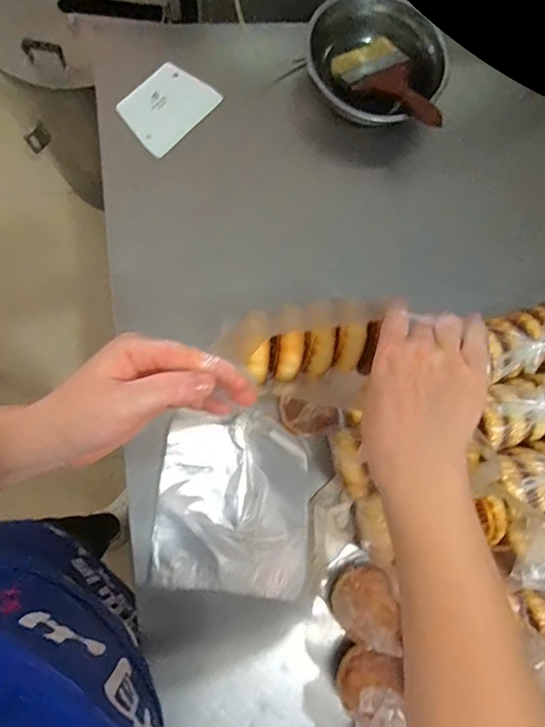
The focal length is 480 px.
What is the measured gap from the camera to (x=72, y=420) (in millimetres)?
288

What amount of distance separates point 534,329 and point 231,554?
17.77 inches

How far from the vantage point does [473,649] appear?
279 millimetres

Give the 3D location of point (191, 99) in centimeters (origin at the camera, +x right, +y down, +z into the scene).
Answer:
(-11.2, -36.5, 66.2)

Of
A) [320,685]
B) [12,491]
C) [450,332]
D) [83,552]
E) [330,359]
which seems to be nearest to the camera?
[450,332]

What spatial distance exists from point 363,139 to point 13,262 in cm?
134.3

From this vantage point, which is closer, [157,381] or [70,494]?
[157,381]

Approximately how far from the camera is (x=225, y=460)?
573 millimetres

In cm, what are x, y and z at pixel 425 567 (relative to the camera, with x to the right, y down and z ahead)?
(9.3, 12.3, 28.9)

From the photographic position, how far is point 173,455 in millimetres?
567

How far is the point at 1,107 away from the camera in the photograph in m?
1.51

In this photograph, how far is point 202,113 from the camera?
25.99 inches

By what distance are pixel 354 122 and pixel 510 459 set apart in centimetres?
54.7

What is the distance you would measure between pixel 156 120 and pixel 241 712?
74.6 cm

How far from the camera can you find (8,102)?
1.50 meters

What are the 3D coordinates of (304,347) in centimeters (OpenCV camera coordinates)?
(3.1, -1.5, 46.4)

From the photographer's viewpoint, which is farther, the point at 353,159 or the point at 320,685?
the point at 353,159

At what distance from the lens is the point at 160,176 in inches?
25.89

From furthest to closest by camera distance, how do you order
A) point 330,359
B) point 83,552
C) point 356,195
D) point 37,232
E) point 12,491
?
point 37,232 → point 12,491 → point 356,195 → point 83,552 → point 330,359

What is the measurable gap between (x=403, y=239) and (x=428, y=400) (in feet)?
1.90

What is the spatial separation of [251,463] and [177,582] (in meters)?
0.16

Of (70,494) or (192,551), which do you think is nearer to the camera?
(192,551)

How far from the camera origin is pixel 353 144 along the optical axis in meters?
0.77
